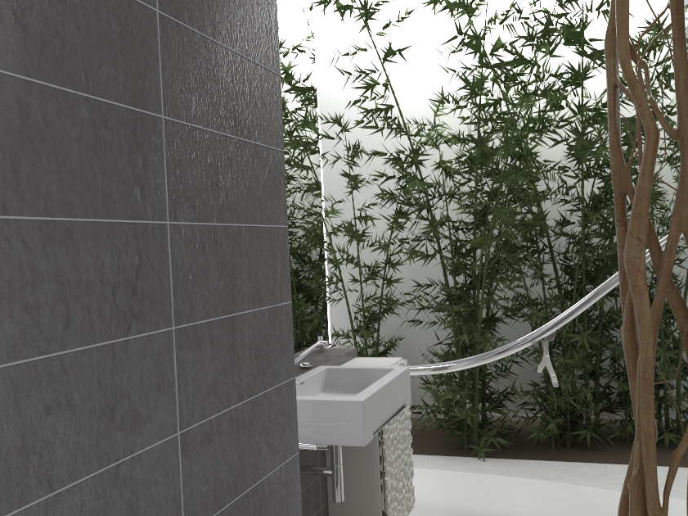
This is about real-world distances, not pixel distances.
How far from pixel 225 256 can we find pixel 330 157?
5.69 m

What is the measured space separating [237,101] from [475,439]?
4.42 meters

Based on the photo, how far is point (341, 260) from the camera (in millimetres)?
6660

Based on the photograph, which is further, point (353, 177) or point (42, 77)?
point (353, 177)

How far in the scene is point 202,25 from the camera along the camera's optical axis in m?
1.02

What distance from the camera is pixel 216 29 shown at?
1.06 meters

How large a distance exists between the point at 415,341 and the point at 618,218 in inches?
169

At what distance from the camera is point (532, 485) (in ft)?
13.0

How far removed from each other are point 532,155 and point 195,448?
537 cm

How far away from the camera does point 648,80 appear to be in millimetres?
2204

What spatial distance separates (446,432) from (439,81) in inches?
117

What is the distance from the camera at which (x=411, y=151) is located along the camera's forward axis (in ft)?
18.7

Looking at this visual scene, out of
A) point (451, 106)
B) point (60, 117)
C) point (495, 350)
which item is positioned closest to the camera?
point (60, 117)

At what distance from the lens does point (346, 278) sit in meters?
6.65

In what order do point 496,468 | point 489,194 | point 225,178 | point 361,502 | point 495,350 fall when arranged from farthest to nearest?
point 489,194
point 496,468
point 495,350
point 361,502
point 225,178

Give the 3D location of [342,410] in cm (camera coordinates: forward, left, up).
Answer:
(235, 1, -49)

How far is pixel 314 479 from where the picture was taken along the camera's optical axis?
2.96m

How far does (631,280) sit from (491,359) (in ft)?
5.90

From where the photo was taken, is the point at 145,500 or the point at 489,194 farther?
the point at 489,194

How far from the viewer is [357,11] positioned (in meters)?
6.55

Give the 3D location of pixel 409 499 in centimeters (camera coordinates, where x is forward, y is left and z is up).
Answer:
(338, -30, -112)

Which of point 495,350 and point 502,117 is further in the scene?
point 502,117

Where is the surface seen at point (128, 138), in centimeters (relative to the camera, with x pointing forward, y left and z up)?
(84, 25, 14)
